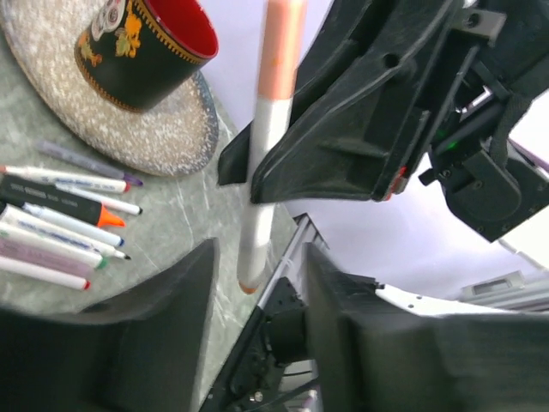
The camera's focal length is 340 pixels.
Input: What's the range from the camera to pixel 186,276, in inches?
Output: 4.0 inches
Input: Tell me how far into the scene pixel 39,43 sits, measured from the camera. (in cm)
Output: 31.9 centimeters
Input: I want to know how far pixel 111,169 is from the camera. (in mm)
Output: 329 millimeters
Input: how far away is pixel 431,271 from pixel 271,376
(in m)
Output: 0.414 meters
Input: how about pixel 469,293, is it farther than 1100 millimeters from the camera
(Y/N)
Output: N
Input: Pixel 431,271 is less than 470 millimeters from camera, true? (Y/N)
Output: N
